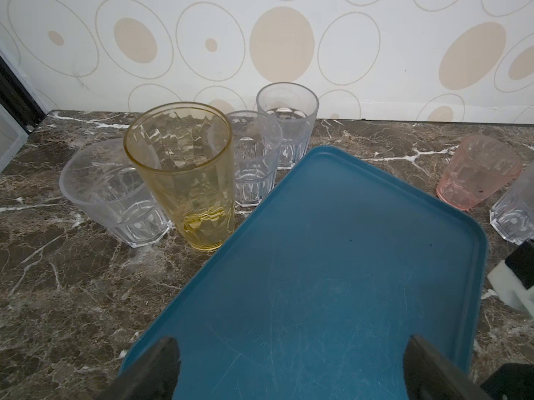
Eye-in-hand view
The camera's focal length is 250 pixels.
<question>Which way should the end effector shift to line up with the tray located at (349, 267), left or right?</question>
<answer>Right, no doubt.</answer>
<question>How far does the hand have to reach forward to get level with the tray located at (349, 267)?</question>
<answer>6.8 inches along the approach axis.</answer>
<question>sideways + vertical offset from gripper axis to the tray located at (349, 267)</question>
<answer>Go 2.9 inches right and 4.0 inches down.</answer>
